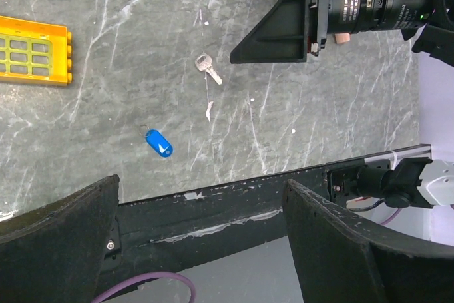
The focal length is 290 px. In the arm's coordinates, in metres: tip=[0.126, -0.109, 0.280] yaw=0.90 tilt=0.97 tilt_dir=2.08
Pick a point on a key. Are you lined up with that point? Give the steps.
Key: pixel (203, 62)
Going straight down, the gripper lands at: (110, 155)
Error right in the picture ~ 0.137 m
Error up in the picture ~ 0.143 m
Picture right, in the arm's axes = (cos(yaw), sin(yaw)) = (cos(0.90), sin(0.90)) = (0.622, 0.783)
Picture up, in the arm's axes = (-sin(yaw), cos(yaw)) = (-0.783, 0.622)
Move = error right * picture right + error up * picture up = 0.137 * (0.622, 0.783) + 0.143 * (-0.783, 0.622) = (-0.027, 0.196) m
New position = tip + move = (0.126, -0.109) + (-0.027, 0.196) = (0.099, 0.087) m
Length of the move = sqrt((-0.027)**2 + 0.196**2) = 0.198 m
Lined up (within 0.02 m)? 0.198 >= 0.02, so no
